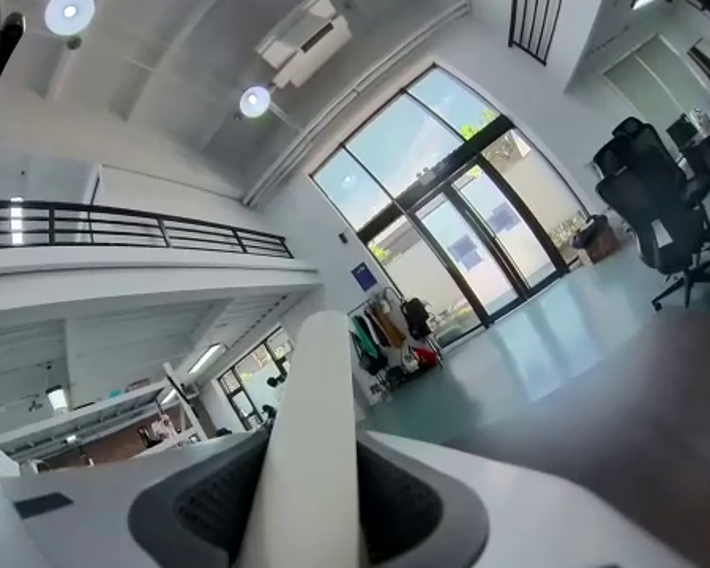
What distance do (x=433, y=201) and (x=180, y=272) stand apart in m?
4.017

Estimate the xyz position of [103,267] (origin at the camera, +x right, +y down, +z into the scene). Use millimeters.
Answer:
(-2032, -209, 1309)

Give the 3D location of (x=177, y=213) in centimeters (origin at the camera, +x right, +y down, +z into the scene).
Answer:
(-256.9, -112.9, 289.7)

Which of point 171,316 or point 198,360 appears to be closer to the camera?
point 171,316

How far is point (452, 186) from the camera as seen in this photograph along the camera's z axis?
4.066 metres

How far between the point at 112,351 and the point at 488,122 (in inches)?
270.15

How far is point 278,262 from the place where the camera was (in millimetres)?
3510

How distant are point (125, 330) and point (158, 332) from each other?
0.546 meters

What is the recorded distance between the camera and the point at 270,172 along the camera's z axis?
14.332 ft

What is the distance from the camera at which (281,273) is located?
11.503ft

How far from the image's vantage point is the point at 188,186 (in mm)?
3494

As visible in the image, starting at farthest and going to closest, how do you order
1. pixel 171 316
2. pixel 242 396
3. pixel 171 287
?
1. pixel 242 396
2. pixel 171 316
3. pixel 171 287

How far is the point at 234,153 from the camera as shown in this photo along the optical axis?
14.731 feet

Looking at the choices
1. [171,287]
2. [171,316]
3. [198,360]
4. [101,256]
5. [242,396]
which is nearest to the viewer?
[101,256]

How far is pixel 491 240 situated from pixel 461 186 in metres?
1.040

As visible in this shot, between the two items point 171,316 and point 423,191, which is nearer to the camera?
point 171,316

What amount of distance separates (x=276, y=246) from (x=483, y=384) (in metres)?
3.981

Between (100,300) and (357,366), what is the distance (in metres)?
3.907

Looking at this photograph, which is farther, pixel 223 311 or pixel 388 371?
pixel 388 371

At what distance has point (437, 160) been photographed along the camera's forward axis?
410.7 cm

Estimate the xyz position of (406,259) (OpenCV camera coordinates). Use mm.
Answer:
(912, -437, 4292)

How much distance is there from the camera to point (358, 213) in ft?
14.956

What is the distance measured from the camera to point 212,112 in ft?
11.592
